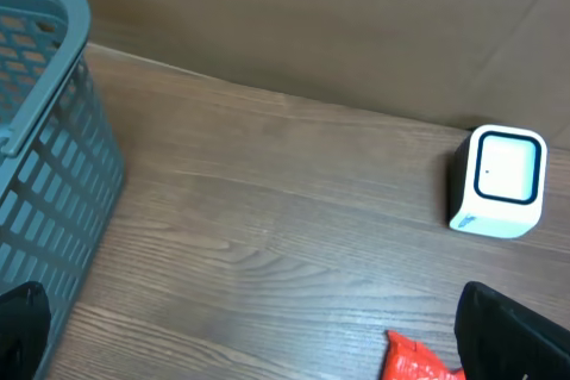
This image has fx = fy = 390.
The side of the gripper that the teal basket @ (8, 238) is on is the left.
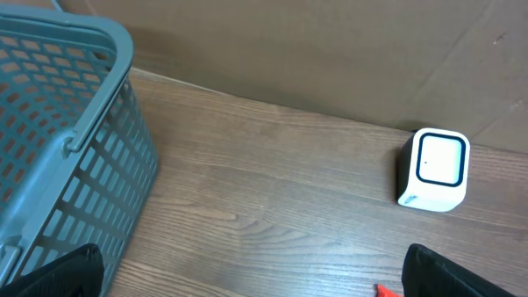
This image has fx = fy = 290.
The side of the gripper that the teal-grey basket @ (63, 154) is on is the left.
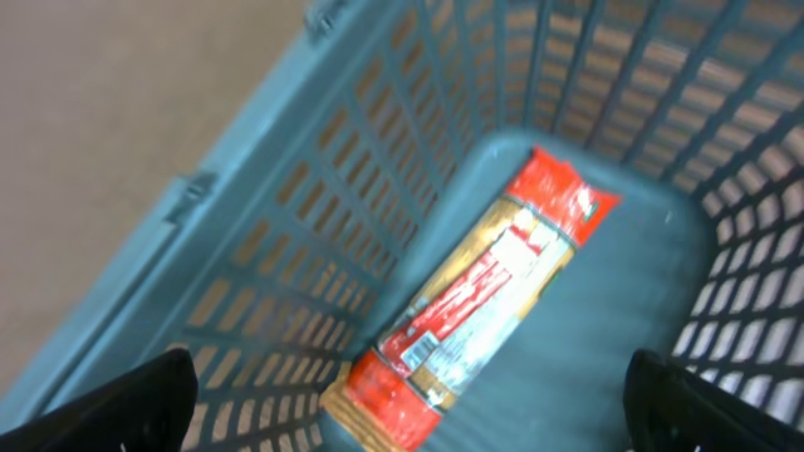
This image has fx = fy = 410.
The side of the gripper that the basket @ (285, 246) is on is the left.
